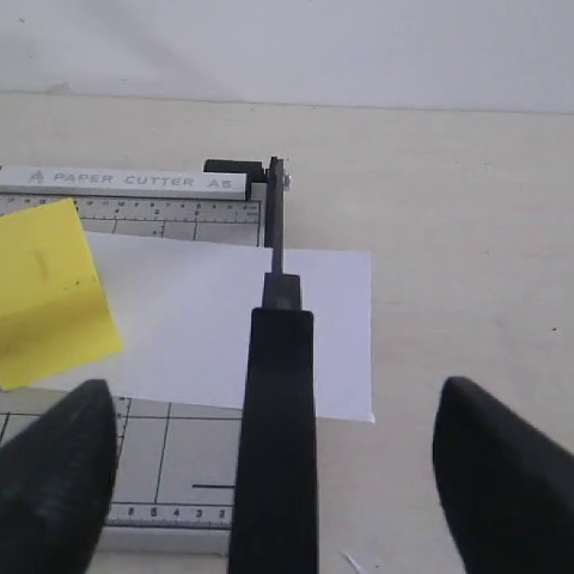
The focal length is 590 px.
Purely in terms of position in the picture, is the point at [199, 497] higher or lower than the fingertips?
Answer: The point at [199, 497] is lower in the picture.
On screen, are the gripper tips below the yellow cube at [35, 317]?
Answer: Yes.
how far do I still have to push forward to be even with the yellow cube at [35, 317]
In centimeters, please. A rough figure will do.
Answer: I'd say 14cm.
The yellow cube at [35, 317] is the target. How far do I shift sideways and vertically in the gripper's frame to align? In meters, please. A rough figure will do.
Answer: Move the gripper 0.11m to the left and 0.04m down.
